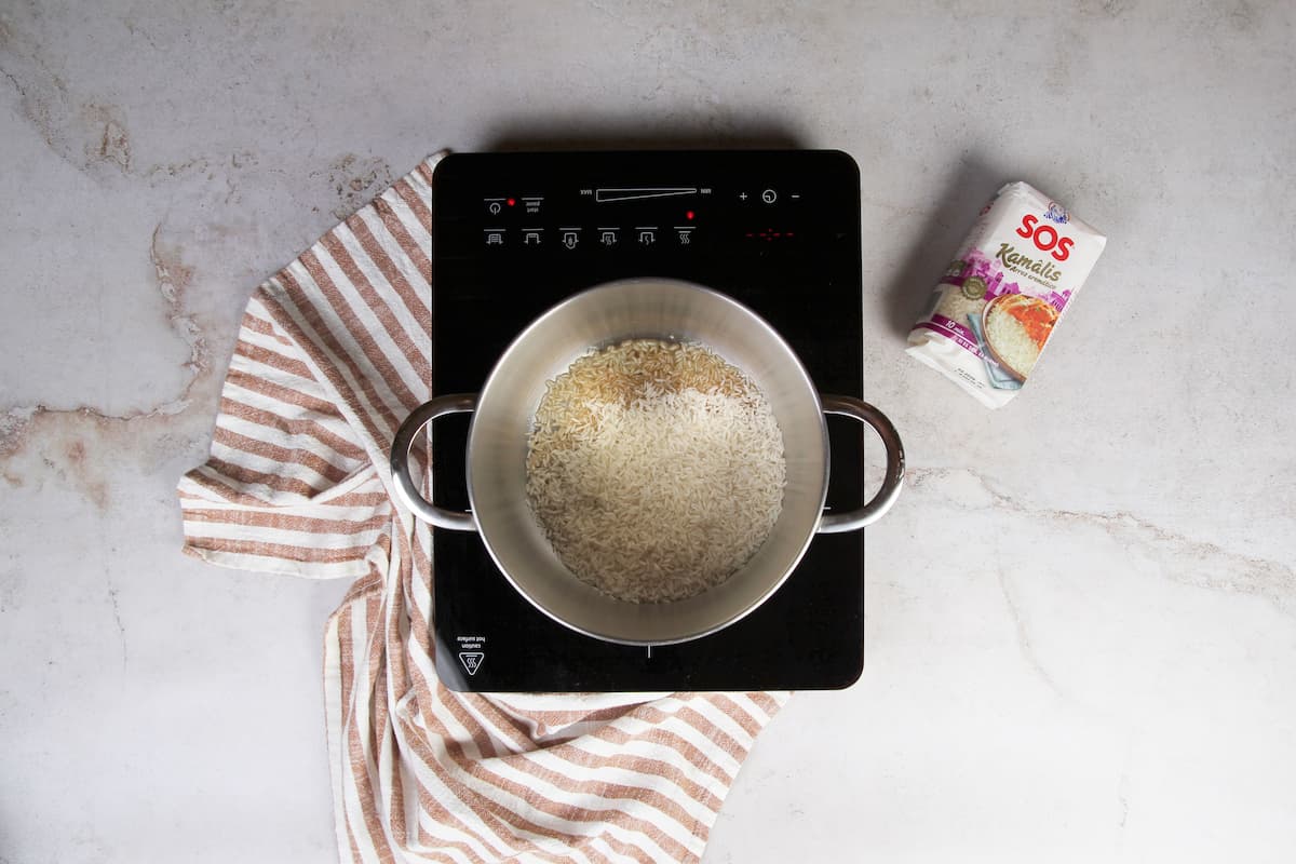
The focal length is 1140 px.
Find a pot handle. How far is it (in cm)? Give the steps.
Position in the image: (888, 478)
Endpoints: (863, 526), (868, 404)
Apparent size = √((868 − 863)² + (526 − 404)²) = 122 px
Real size ≈ 7.0 cm
Distance = focal length × real size / apparent size = 1140 × 7.0 / 122 = 65.4 cm
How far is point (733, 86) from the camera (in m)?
0.82
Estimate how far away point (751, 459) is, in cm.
74.3
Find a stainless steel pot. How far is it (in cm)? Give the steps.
Position in the image: (516, 427)
Endpoints: (391, 466), (901, 446)
Apparent size = √((901 − 391)² + (466 − 446)²) = 510 px
Real size ≈ 32.0 cm
Distance = focal length × real size / apparent size = 1140 × 32.0 / 510 = 71.5 cm
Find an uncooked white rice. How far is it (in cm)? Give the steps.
Position in the image: (653, 469)
Endpoints: (617, 345), (689, 596)
Apparent size = √((689 − 617)² + (596 − 345)²) = 261 px
Real size ≈ 17.1 cm
Distance = focal length × real size / apparent size = 1140 × 17.1 / 261 = 74.7 cm
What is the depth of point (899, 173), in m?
0.82
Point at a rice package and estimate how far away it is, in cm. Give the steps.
Position in the image: (1004, 294)
Endpoints: (953, 380), (1056, 203)
Apparent size = √((1056 − 953)² + (380 − 203)²) = 205 px
Real size ≈ 13.8 cm
Distance = focal length × real size / apparent size = 1140 × 13.8 / 205 = 76.7 cm
